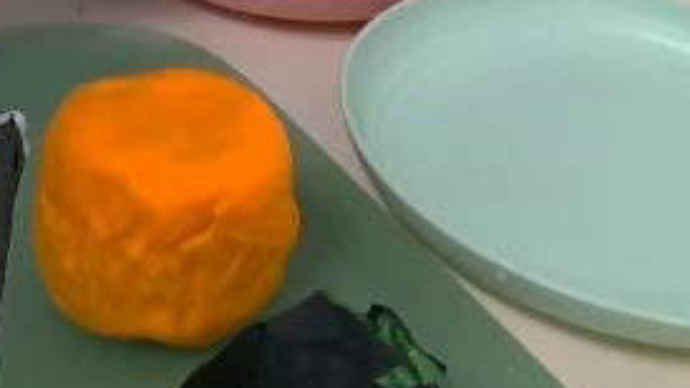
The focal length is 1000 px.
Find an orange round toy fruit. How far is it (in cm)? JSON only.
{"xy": [167, 215], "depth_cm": 22.5}
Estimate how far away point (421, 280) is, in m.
0.28
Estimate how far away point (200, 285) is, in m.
0.23
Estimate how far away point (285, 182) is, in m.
0.25
